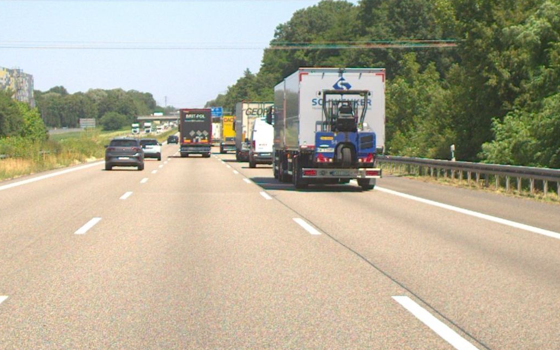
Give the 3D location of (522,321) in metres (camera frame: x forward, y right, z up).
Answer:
(15.90, 2.05, -1.23)

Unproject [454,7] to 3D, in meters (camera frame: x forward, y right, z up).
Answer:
(75.39, 7.02, 6.70)

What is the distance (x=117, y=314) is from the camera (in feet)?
52.7

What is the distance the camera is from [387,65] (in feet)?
177

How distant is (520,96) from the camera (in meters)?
73.2

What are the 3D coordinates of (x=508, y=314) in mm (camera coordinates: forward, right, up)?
(16514, 2008, -1214)

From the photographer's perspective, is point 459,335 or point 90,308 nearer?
point 459,335

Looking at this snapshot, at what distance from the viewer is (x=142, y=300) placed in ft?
57.5

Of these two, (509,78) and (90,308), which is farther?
(509,78)

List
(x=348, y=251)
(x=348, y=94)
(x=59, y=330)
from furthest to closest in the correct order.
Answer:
(x=348, y=94) → (x=348, y=251) → (x=59, y=330)

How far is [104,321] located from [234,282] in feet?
14.2

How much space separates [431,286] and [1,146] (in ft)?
185

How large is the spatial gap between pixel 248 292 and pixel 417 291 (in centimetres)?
180

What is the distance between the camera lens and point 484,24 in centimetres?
7602

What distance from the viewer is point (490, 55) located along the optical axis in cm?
7539

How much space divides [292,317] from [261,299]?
168 cm

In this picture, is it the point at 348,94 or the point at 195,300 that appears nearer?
the point at 195,300

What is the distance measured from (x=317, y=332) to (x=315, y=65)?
39247mm

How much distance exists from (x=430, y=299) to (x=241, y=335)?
12.3 feet

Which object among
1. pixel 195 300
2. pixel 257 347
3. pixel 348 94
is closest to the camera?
pixel 257 347

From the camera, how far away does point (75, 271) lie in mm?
20845

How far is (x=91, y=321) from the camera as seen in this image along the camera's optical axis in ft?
50.8

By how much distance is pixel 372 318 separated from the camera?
16.0 m
